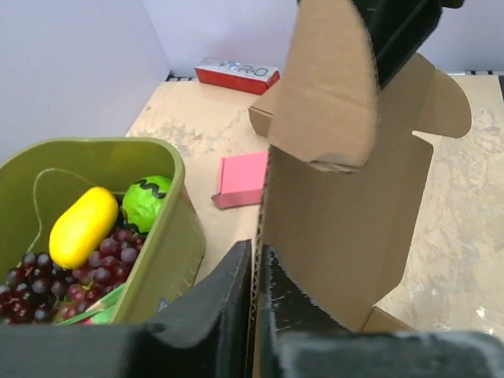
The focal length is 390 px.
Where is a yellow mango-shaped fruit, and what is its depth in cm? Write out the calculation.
Location: (86, 223)
Edge pixels: (54, 260), (110, 192)
Span in pixels = √((110 − 54)² + (260 − 192)²) = 88 px
Real span ≈ 10.9 cm
Depth = focal length × real span ÷ span in pixels = 390 × 10.9 ÷ 88 = 48.3 cm
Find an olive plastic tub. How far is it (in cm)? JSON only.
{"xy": [8, 218], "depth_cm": 52.2}
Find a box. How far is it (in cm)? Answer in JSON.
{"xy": [349, 148], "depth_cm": 10.5}
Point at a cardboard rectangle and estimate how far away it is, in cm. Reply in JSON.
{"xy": [240, 180], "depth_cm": 61.3}
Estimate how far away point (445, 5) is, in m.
0.171
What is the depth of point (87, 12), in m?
0.678
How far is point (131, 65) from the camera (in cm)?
80.1
